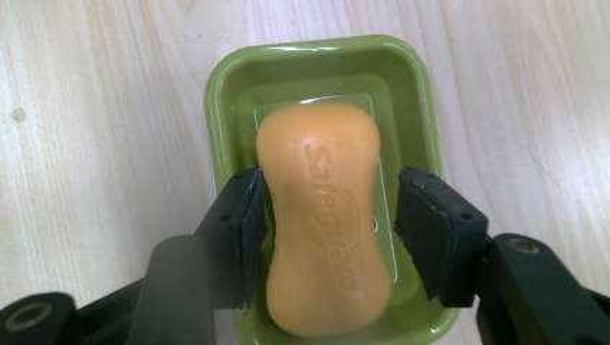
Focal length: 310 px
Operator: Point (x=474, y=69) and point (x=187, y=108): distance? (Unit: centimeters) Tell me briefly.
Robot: Looks like 15.3 centimeters.
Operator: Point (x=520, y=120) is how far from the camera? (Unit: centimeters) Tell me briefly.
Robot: 17.2 centimeters.
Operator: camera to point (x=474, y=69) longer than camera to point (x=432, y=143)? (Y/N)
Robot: Y
